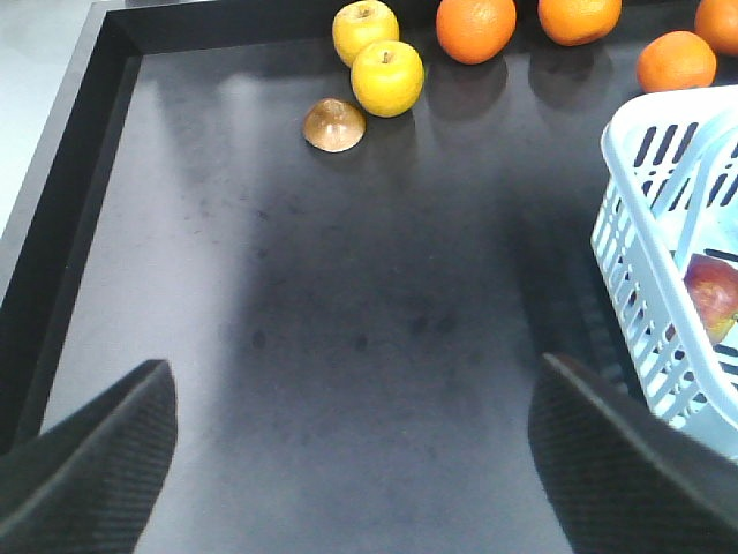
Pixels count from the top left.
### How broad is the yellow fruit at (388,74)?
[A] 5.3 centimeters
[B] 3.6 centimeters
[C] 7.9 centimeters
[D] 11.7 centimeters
[C] 7.9 centimeters

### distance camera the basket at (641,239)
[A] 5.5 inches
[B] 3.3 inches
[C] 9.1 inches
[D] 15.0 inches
[D] 15.0 inches

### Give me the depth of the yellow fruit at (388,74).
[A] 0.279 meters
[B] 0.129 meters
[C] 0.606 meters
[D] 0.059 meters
[C] 0.606 meters

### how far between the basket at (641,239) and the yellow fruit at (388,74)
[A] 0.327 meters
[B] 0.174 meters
[A] 0.327 meters

